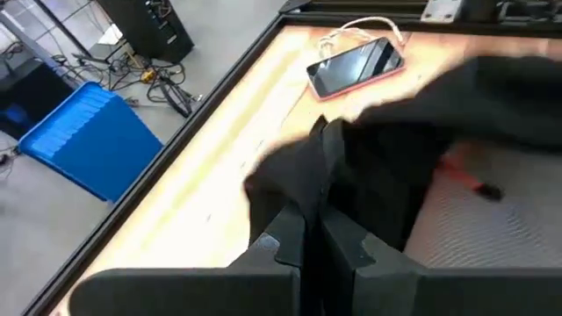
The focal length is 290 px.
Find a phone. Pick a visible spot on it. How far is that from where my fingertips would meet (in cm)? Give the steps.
Where the fingertips would meet: at (309, 210), depth ≈ 11.0 cm
Phone: at (342, 73), depth ≈ 46.6 cm
Forward = object depth - fingertip depth = 46.6 - 11.0 = 35.6 cm
Right of the fingertips ≈ 8.8 cm
Down from the fingertips ≈ -16.2 cm
Distance = √(forward² + right² + down²) = √(35.6² + 8.8² + (-16.2)²) = 40.1 cm
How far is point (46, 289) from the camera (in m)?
0.371
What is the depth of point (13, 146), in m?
2.340
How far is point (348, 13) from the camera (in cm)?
56.7
